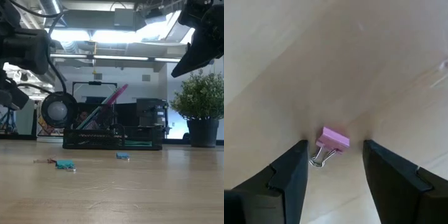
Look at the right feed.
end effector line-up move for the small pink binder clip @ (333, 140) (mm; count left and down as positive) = [-1, -7]
